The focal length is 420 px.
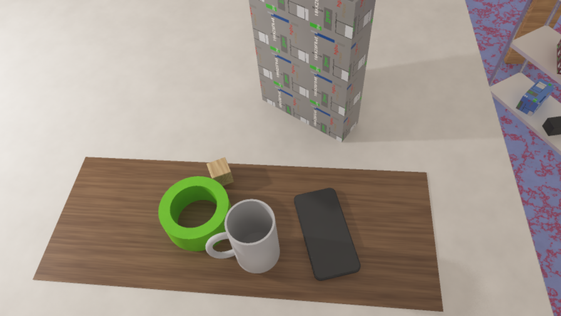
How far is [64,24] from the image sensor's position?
41.02 inches

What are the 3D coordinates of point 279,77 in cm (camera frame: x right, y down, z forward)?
(-0.2, -14.6, 76.4)

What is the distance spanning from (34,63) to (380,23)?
80.4 cm

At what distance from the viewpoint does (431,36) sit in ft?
3.079

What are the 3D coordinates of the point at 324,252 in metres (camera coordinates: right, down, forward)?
(0.069, 0.148, 0.655)

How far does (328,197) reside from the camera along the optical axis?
71.1 cm

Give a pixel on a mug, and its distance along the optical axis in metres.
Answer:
(249,229), 0.672 metres

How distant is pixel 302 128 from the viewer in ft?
2.662

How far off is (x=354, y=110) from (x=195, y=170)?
1.016ft

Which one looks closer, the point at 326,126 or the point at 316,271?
the point at 316,271

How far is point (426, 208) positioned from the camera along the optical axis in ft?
2.287

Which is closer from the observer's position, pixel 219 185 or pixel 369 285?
pixel 369 285

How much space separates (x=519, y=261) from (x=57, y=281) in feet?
2.357

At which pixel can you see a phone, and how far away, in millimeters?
[326,234], 672 millimeters

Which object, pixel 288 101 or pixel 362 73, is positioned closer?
pixel 362 73

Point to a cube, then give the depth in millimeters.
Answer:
[220, 171], 722 millimeters

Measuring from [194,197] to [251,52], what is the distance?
1.259 ft

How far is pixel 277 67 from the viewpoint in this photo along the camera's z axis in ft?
2.451

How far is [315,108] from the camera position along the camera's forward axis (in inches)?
29.95

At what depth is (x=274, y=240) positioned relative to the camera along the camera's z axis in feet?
1.967
